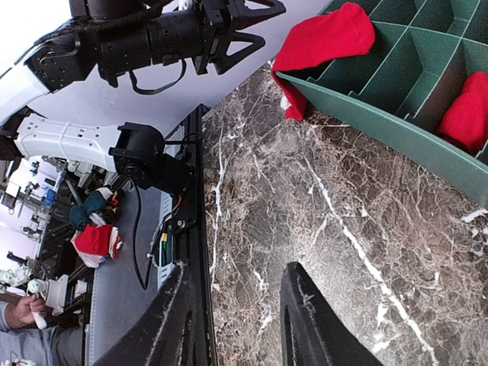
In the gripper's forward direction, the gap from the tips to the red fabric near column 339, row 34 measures 25 centimetres.
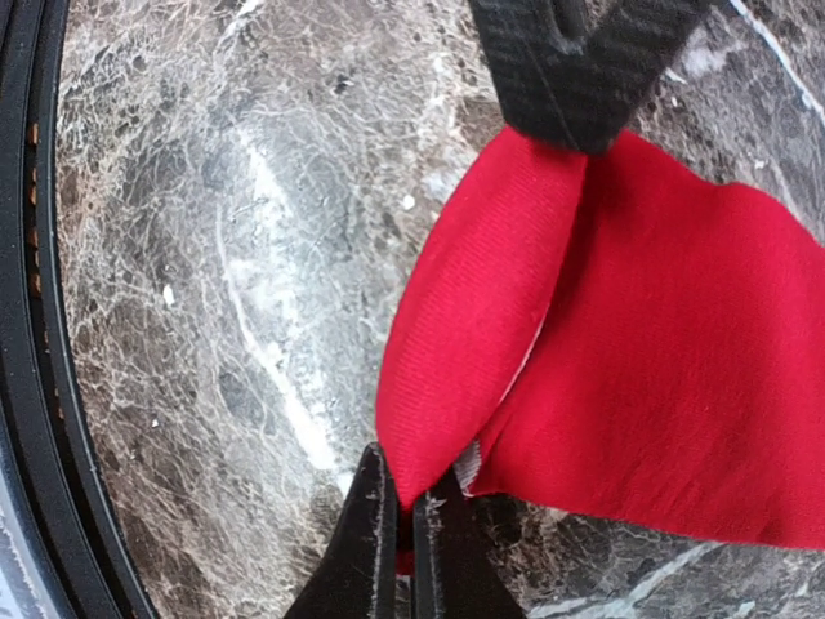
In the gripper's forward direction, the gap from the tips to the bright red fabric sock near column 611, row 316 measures 2 centimetres.
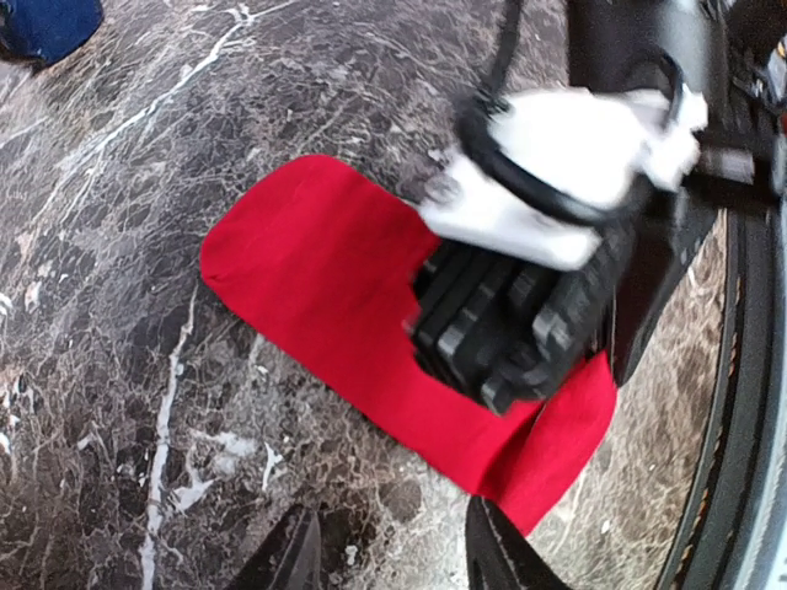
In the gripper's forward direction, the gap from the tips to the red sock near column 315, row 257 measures 10 centimetres.
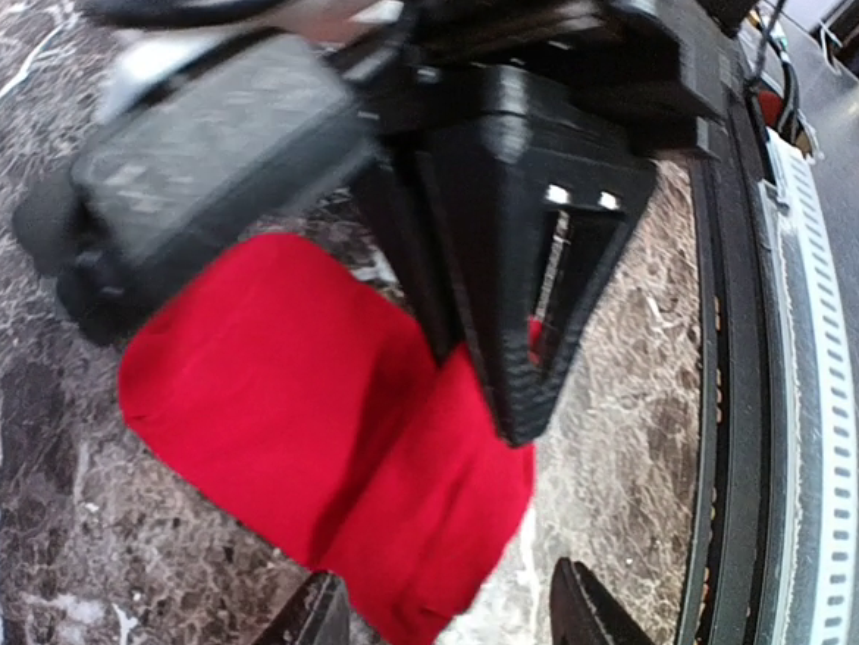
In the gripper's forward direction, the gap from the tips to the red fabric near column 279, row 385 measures 6 centimetres.
